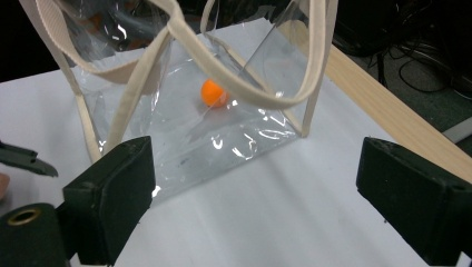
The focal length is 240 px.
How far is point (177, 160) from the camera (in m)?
0.29
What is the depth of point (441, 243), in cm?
6.2
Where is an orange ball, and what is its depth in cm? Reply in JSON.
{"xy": [215, 97], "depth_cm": 33.5}
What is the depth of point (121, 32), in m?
0.33
